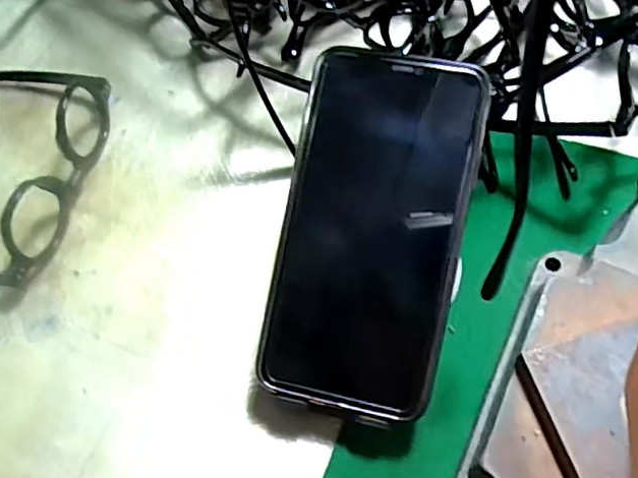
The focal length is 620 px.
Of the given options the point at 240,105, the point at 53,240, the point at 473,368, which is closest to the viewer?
the point at 473,368

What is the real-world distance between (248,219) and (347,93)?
0.10 meters

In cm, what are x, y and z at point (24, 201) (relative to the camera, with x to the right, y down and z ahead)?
(-15.3, -1.9, 32.3)

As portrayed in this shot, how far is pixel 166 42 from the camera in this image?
0.41 metres

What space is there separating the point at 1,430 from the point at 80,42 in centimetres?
25.5

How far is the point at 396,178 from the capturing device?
0.27 m

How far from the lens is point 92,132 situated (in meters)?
0.38

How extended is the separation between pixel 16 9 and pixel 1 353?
249mm

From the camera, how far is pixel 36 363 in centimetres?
31.1

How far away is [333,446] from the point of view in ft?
0.94

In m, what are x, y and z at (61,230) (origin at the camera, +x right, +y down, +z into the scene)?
(-0.142, -0.005, 0.342)

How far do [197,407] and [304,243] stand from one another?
94mm

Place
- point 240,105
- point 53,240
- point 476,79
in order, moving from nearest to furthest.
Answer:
1. point 476,79
2. point 53,240
3. point 240,105

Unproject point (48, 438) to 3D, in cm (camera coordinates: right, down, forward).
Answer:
(-12.7, 9.4, 29.1)

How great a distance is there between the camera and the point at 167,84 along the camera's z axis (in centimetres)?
39.7

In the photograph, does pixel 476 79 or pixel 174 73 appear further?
pixel 174 73

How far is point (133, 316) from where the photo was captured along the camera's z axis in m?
0.32

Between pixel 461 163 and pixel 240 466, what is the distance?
16.6cm

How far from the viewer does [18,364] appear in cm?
31.2

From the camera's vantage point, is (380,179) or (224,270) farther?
(224,270)

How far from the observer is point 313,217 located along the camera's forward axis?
0.924ft

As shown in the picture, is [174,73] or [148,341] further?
[174,73]
